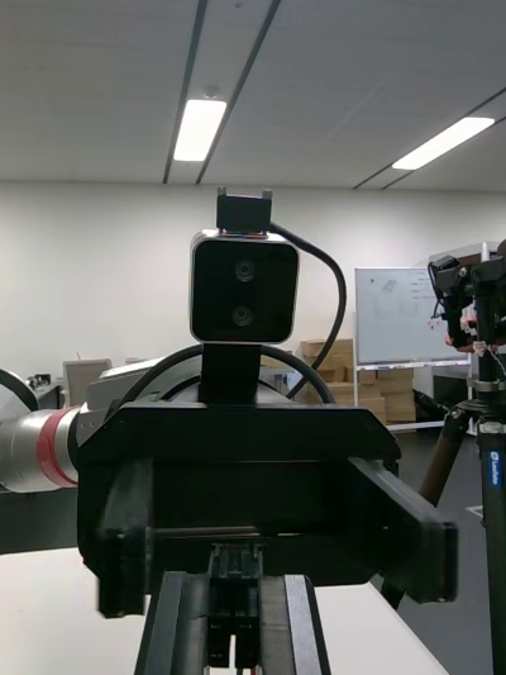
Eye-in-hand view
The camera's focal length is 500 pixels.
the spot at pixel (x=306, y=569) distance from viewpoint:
0.6 feet
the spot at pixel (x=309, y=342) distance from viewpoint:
17.9 feet
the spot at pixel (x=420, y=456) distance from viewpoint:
14.9 feet
